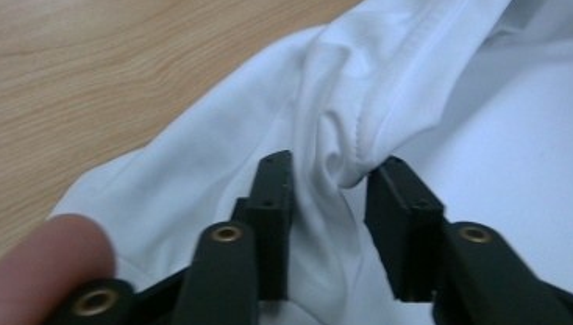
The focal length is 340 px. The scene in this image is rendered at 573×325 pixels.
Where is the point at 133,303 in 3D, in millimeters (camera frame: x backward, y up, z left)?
(-57, -23, 25)

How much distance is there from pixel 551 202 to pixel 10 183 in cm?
19.8

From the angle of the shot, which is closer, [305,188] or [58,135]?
[305,188]

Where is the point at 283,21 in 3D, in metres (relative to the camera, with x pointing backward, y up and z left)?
(-0.172, 0.072, 0.001)

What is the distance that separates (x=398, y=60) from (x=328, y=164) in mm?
34

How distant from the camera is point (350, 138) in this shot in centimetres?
8.5

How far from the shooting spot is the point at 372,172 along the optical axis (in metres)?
0.090

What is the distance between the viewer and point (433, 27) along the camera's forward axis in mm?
93

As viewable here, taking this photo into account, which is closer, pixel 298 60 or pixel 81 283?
pixel 81 283

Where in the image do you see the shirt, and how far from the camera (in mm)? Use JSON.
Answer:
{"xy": [406, 72], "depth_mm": 88}

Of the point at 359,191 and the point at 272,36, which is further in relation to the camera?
the point at 272,36

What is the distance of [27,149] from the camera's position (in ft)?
0.404

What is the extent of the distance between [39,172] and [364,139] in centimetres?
11.0

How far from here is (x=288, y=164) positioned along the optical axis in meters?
0.093

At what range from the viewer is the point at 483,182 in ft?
0.400

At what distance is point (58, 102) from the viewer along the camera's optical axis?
13.5 centimetres

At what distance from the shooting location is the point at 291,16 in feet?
0.572

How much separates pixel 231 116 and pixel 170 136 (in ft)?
0.070
